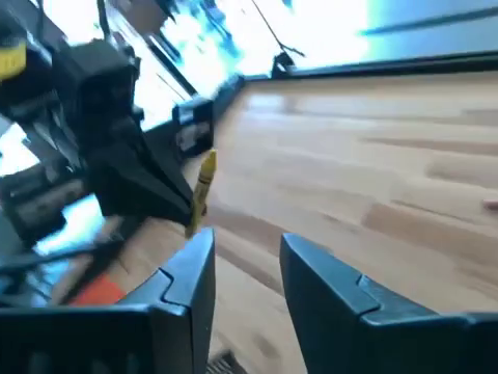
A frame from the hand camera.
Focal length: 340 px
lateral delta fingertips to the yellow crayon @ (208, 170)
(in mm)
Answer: left by 19 millimetres
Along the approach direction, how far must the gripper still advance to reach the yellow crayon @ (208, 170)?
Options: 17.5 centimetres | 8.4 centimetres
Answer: 8.4 centimetres
